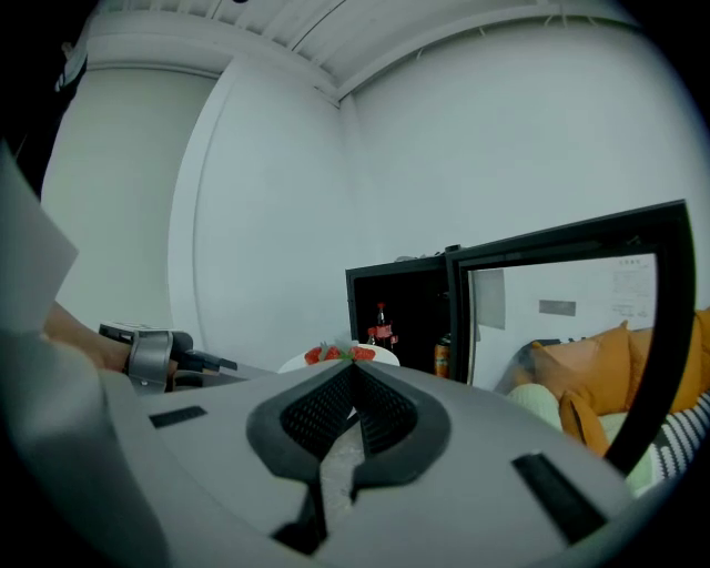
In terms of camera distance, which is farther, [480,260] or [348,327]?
[348,327]

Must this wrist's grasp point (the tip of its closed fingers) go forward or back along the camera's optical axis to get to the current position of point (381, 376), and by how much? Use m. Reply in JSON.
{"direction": "back", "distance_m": 0.021}

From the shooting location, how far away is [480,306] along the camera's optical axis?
0.285m

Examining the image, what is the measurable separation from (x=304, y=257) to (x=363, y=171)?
785 millimetres

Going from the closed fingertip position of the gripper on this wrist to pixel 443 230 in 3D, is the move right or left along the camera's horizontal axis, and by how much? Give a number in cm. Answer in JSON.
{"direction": "right", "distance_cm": 46.9}

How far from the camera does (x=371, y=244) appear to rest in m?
1.074

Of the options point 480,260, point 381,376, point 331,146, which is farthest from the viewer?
point 331,146

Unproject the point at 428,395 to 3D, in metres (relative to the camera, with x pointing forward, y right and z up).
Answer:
(0.063, 0.032, -0.051)

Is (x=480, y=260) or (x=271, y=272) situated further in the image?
(x=271, y=272)

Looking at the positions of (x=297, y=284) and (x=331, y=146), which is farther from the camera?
(x=331, y=146)

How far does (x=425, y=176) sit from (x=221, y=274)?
112.9 cm

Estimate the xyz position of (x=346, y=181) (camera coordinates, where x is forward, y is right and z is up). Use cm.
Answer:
(108.5, -6.4, 71.3)

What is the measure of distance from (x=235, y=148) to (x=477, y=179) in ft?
3.981

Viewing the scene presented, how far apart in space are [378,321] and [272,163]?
93.0 centimetres

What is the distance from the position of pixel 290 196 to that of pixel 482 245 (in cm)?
86.8

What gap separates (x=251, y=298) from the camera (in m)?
0.641

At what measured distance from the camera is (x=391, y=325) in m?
0.623

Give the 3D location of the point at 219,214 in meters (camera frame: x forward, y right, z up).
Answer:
(0.555, -0.566, 0.279)

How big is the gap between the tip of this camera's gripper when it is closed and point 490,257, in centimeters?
28.8

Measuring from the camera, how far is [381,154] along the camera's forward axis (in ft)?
3.244

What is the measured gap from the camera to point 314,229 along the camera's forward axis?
884mm

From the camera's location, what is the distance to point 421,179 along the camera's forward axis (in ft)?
2.790

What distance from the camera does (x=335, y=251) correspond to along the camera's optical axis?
97.9cm

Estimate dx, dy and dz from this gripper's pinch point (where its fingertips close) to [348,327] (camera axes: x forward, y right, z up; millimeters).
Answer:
(901, -35, -231)

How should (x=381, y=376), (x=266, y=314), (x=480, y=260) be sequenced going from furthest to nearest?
(x=266, y=314)
(x=480, y=260)
(x=381, y=376)

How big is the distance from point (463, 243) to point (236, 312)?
1.085m

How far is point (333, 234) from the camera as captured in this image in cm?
97.3
